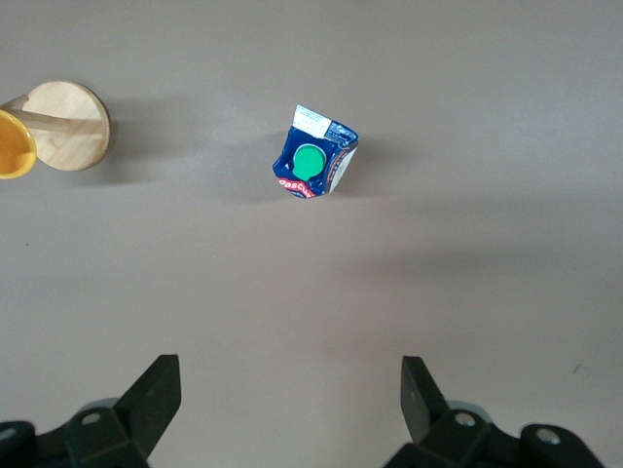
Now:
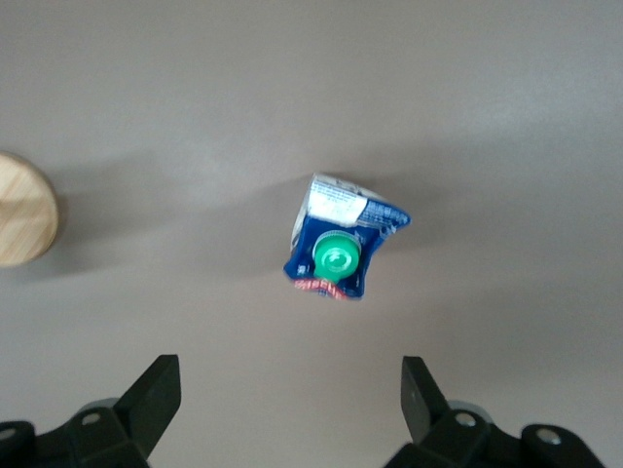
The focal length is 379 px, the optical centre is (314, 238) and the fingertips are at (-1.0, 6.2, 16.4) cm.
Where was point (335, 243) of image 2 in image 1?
[309, 151]
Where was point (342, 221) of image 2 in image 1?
[314, 135]
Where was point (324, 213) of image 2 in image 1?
[302, 127]
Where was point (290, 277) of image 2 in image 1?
[276, 175]
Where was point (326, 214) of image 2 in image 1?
[304, 128]
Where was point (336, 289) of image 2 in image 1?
[307, 187]
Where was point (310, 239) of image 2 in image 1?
[292, 146]
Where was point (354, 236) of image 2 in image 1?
[321, 148]
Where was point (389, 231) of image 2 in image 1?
[344, 145]
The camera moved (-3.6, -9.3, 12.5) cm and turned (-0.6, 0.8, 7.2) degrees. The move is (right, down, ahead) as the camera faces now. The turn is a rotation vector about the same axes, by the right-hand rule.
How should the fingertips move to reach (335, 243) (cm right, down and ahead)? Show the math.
Same point in image 1: (309, 151)
Lens distortion: small
With the camera's turn undone = (309, 151) rotated by (0.6, -0.8, -7.2) degrees = (293, 148)
Disparity in y = 148 - 243 = -95 px
Pixels from centre = 148 - 238 = -90 px
Depth = (focal length * move down - pixels from centre * move ahead) / disparity = (379 * (-9.3) - (-90) * 12.5) / (-95) = (-3524.7 - (-1125)) / (-95) = -2399.7 / (-95) = 25.3 cm
Right of the camera = (x - centre x) * depth / focal length = (335 - 314) * 25.3 / 379 = 1.4 cm
Down from the camera = (y - centre y) * depth / focal length = (243 - 238) * 25.3 / 379 = 0.3 cm
From the fingertips = (right, down, depth) - fingertips = (1.4, 0.3, 25.3) - (-1.0, 6.2, 16.4) = (2.4, -5.9, 8.9) cm
Between the fingers? no
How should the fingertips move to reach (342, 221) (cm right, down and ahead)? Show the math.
Same point in image 1: (314, 135)
Lens distortion: small
With the camera's turn undone = (314, 135) rotated by (0.6, -0.8, -7.2) degrees = (296, 132)
Disparity in y = 132 - 221 = -89 px
Pixels from centre = 132 - 238 = -106 px
Depth = (focal length * move down - pixels from centre * move ahead) / disparity = (379 * (-9.3) - (-106) * 12.5) / (-89) = (-3524.7 - (-1325)) / (-89) = -2199.7 / (-89) = 24.7 cm
Right of the camera = (x - centre x) * depth / focal length = (342 - 314) * 24.7 / 379 = 1.8 cm
Down from the camera = (y - centre y) * depth / focal length = (221 - 238) * 24.7 / 379 = -1.1 cm
From the fingertips = (right, down, depth) - fingertips = (1.8, -1.1, 24.7) - (-1.0, 6.2, 16.4) = (2.8, -7.3, 8.3) cm
Between the fingers? no
